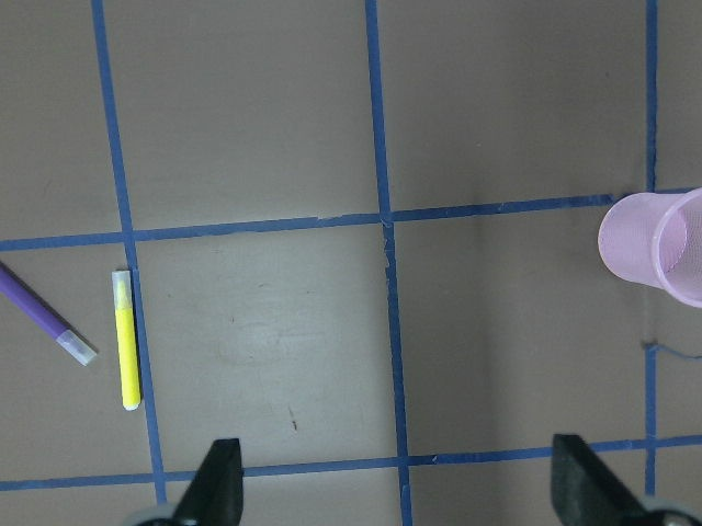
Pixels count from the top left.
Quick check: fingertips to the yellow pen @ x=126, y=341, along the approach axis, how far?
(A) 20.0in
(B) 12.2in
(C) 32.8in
(B) 12.2in
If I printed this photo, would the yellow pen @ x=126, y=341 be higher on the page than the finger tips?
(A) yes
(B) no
(A) yes
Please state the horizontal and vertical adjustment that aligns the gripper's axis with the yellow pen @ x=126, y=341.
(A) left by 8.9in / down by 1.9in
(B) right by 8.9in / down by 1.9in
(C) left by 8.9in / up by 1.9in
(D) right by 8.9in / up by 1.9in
(A) left by 8.9in / down by 1.9in
